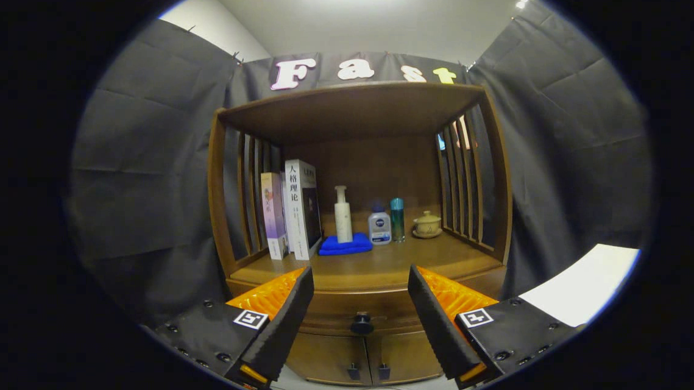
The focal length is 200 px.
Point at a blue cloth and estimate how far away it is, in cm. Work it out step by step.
Pixel: (332, 248)
Opposite edges: (320, 247), (369, 241)
Apparent size = √((369 − 320)² + (247 − 241)²) = 49 px
Actual size ≈ 12.6 cm
Depth = focal length × actual size / apparent size = 200 × 12.6 / 49 = 51.4 cm
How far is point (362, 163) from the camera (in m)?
0.657
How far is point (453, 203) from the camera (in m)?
0.534
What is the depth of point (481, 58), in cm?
111.7
